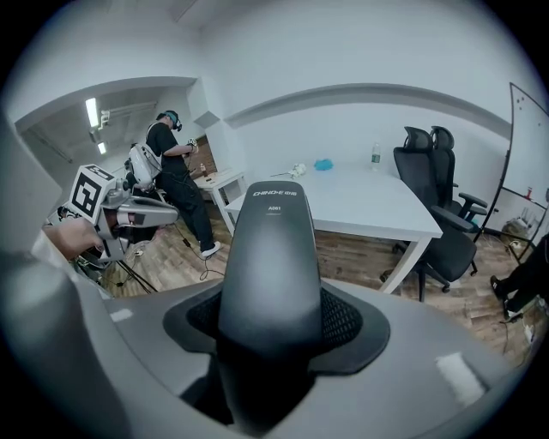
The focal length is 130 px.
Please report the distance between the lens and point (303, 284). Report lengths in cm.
approx. 7.7 cm
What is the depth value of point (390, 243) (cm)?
approx. 107.0 cm
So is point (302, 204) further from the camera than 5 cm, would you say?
yes
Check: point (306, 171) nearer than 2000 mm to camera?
yes
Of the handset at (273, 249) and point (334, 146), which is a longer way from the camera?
point (334, 146)
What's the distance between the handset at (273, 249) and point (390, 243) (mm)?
approx. 1574 mm
